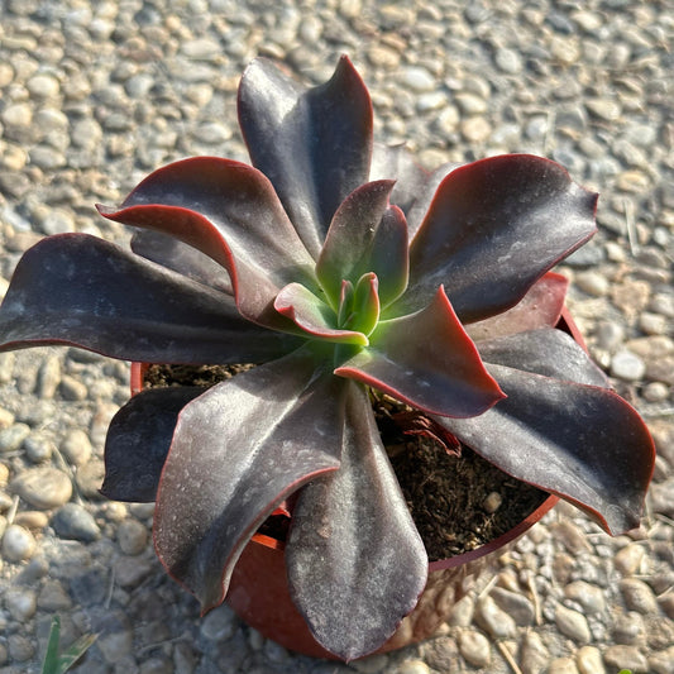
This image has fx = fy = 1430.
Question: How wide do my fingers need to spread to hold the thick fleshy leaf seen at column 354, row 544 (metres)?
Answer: About 0.033 m.

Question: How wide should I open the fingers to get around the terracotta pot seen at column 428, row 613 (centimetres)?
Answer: Roughly 10.6 cm.

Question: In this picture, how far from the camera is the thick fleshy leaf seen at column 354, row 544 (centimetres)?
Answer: Close to 35.5 cm.

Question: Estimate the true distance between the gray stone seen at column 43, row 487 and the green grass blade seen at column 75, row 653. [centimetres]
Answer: Around 6.5 cm.

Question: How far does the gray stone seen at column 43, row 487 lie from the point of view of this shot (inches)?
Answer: Roughly 18.8 in from the viewpoint.

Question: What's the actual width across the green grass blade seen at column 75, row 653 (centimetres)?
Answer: That'd be about 0.4 cm.

